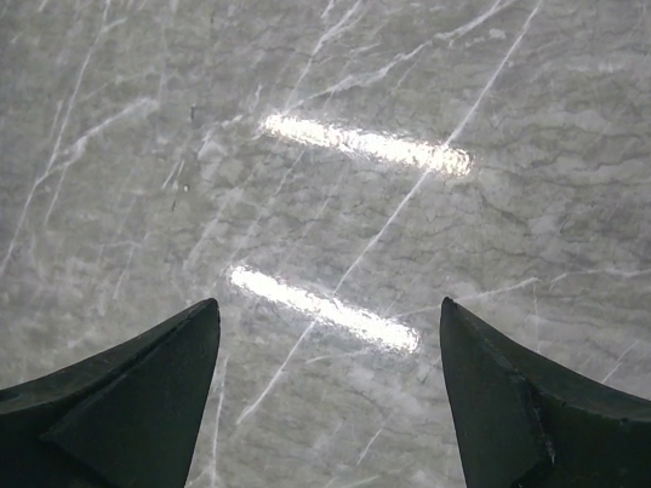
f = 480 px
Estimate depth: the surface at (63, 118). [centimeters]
roughly 41.4 centimeters
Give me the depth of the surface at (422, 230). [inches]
roughly 10.9 inches
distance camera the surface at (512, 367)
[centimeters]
roughly 8.9 centimeters
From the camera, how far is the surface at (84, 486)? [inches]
roughly 2.9 inches
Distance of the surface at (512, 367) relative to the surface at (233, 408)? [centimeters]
roughly 28.7 centimeters
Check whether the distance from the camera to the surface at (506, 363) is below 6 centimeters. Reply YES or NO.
NO
